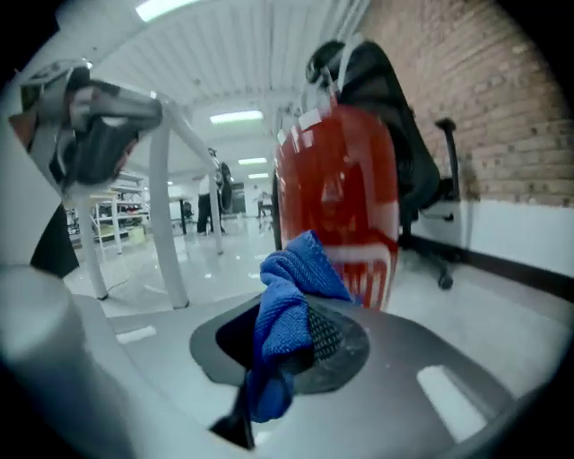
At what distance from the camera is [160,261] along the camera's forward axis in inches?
14.05

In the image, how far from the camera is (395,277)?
512 mm

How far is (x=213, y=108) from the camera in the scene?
7.165 feet

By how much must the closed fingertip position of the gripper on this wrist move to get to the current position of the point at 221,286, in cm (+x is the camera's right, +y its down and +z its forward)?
(-30.9, 23.2, 49.5)

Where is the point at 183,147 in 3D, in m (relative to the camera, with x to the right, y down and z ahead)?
(-0.511, -0.405, 0.526)

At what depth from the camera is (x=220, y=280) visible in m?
0.66

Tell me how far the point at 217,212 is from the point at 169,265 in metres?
0.73

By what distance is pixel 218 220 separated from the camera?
104.2cm

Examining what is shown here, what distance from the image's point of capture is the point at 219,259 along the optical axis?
0.95m

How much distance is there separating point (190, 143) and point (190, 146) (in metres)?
0.02

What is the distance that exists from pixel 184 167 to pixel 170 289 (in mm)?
855

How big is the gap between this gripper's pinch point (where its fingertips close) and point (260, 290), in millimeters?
530

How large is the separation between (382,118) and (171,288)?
98.7cm

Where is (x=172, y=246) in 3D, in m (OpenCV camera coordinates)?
(-0.392, 0.065, 0.391)

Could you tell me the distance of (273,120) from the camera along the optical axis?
3.01 meters

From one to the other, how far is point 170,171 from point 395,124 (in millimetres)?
1390

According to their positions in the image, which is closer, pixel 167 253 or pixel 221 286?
pixel 167 253

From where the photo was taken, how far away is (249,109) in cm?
247.9

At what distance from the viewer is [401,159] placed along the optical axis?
1.308 ft

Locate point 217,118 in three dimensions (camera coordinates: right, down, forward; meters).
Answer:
(-1.422, -2.286, 2.208)

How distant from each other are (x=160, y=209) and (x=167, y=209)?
28mm
